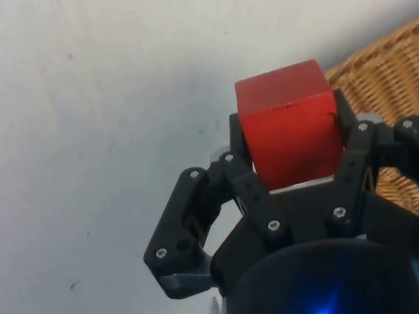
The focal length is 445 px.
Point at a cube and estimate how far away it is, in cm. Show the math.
Pixel: (288, 116)
Opposite edges: (245, 137), (338, 113)
Apparent size = √((338 − 245)² + (137 − 113)²) = 96 px
Real size ≈ 4.2 cm
Distance = focal length × real size ÷ apparent size = 445 × 4.2 ÷ 96 = 19.5 cm
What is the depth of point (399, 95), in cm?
40.5
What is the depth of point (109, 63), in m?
0.364
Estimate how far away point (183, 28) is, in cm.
35.7
